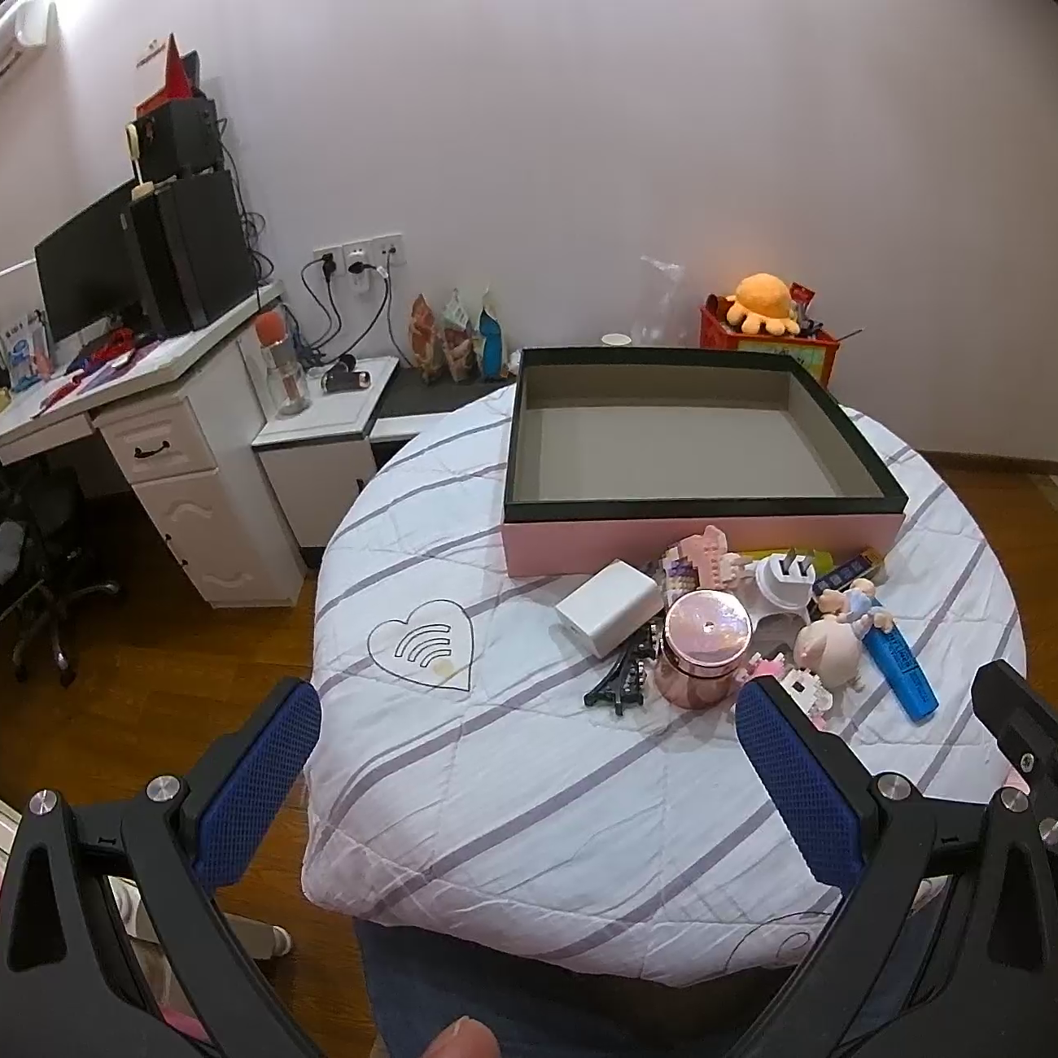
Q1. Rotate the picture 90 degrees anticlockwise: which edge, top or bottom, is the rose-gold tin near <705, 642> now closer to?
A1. top

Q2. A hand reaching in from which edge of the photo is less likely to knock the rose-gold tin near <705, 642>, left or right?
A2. left

